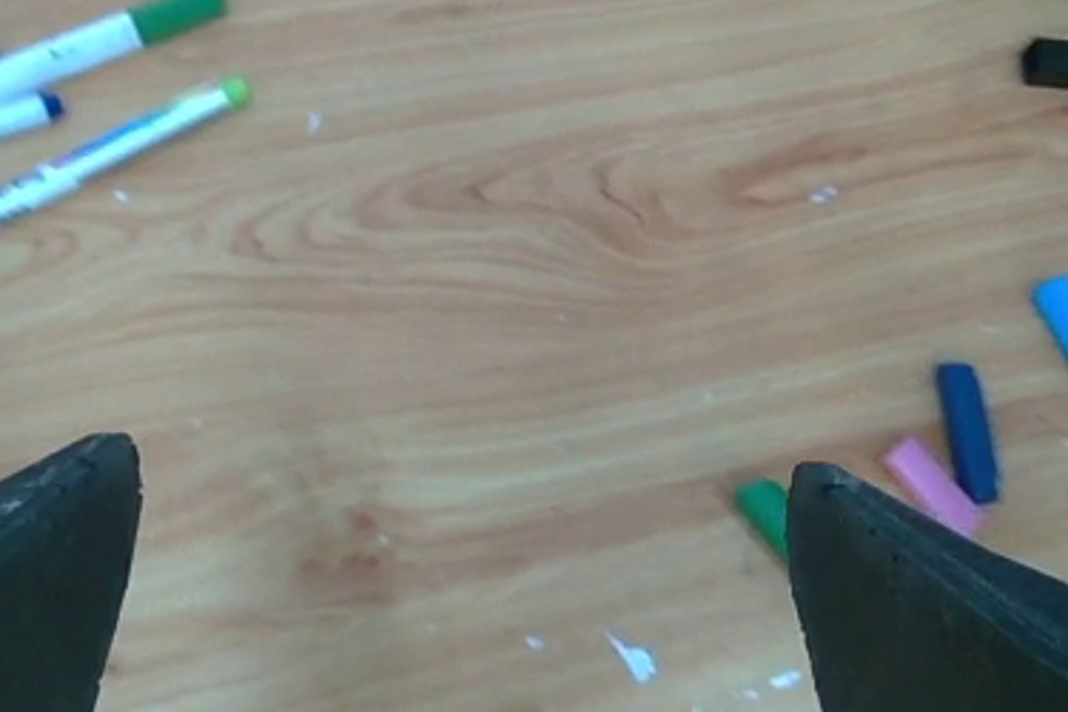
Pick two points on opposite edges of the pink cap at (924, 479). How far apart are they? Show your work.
True size ≈ 3.2 cm
Edges: (895, 445), (972, 534)
Apparent size = √((972 - 895)² + (534 - 445)²) = 118 px
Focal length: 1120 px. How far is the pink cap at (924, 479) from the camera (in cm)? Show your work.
Distance = focal length × true size / apparent size = 1120 × 3.2 / 118 = 30.4 cm
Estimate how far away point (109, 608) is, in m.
0.139
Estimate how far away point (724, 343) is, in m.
0.340
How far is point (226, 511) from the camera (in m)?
0.315
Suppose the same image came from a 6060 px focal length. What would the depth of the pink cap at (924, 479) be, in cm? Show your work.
Distance = focal length × true size / apparent size = 6060 × 3.2 / 118 = 164.3 cm
